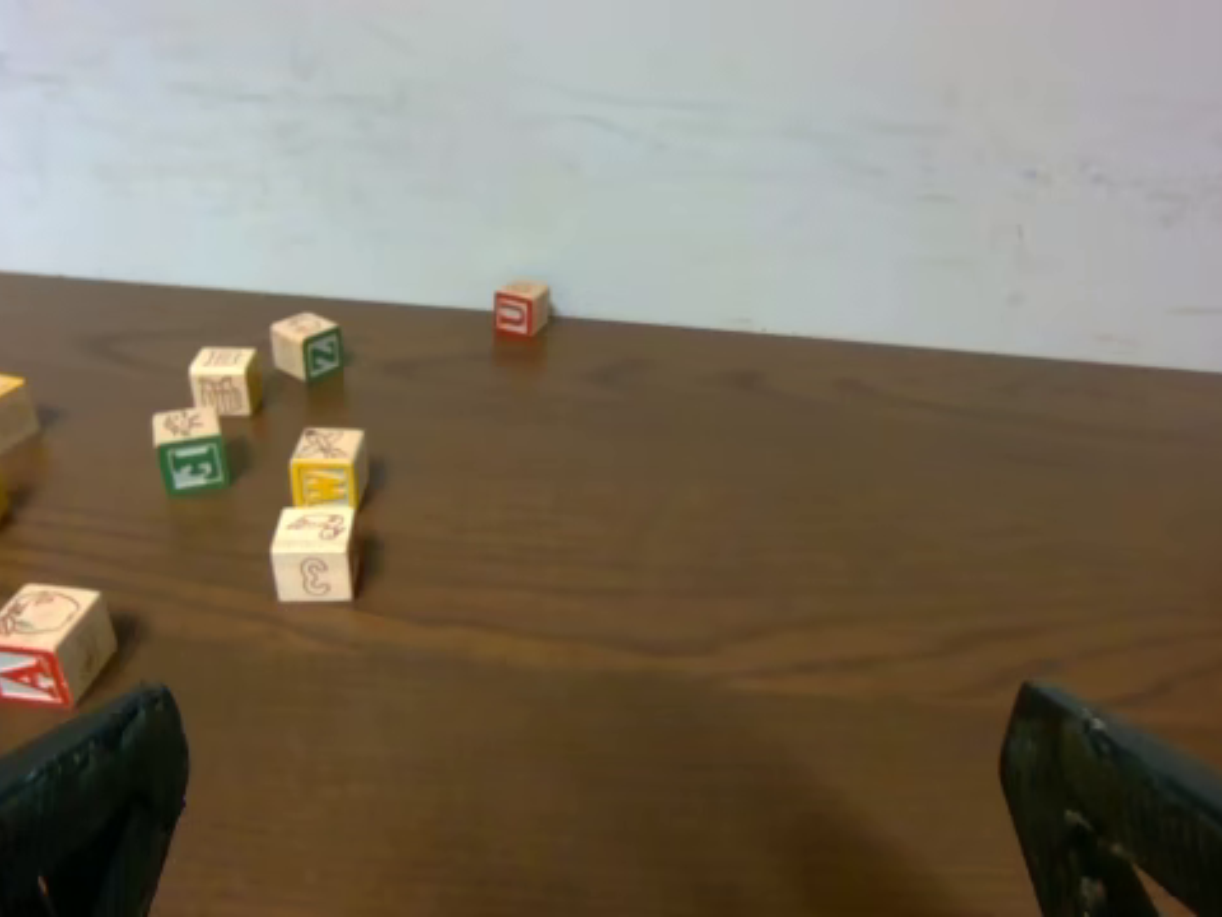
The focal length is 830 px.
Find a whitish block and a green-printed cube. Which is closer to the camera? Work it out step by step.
Whitish block: at (47, 645), depth ≈ 27.6 cm
Green-printed cube: at (189, 441), depth ≈ 39.0 cm
Compare the depths: 27.6 < 39.0
Answer: whitish block
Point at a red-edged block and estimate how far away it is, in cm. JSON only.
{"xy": [523, 306], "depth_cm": 56.1}
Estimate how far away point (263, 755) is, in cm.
28.0
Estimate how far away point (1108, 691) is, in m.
0.333
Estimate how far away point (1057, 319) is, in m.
0.596
